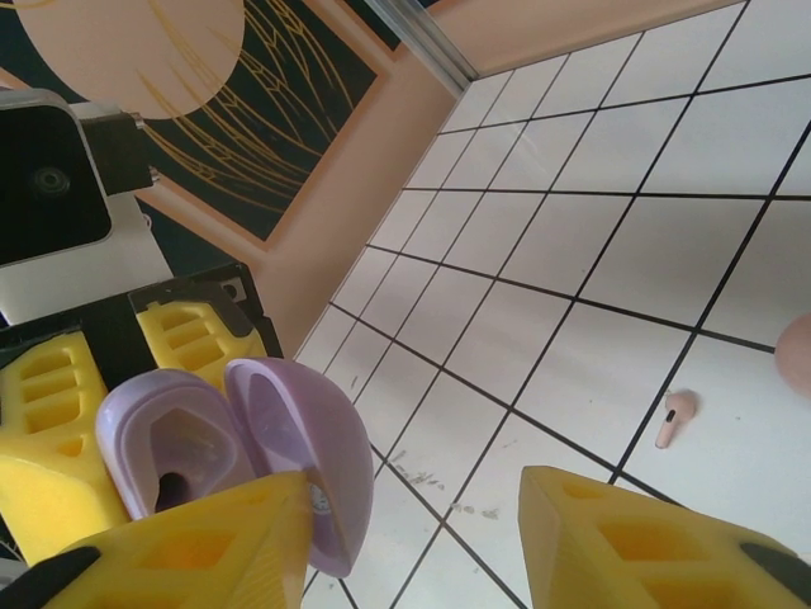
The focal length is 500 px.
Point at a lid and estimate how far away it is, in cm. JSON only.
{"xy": [299, 438], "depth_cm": 9.2}
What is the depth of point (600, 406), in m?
0.332
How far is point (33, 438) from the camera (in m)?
0.102
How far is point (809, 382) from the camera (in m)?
0.242
